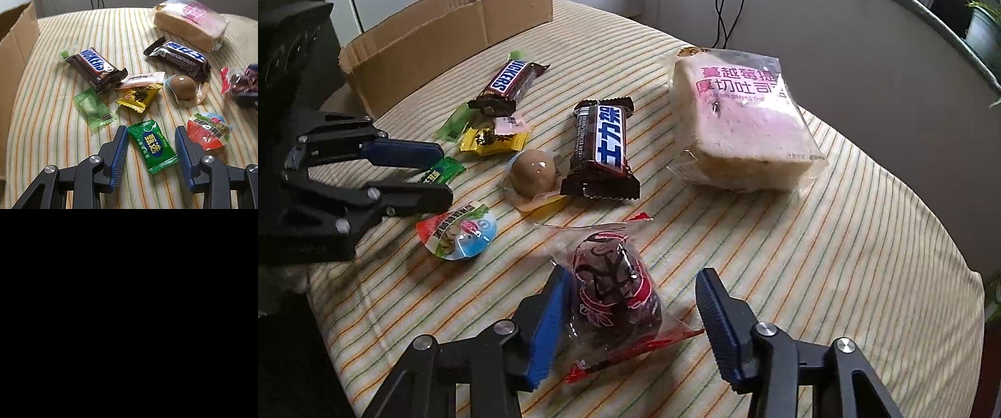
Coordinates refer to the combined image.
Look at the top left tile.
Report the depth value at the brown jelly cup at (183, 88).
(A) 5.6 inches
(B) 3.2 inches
A
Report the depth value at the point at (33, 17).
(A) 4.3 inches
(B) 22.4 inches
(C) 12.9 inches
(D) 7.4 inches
D
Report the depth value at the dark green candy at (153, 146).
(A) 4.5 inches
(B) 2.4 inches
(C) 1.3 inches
A
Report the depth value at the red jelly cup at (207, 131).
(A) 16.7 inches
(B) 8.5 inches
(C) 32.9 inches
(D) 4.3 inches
D
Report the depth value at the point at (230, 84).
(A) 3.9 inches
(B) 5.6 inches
B
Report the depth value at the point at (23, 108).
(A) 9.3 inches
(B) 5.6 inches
B
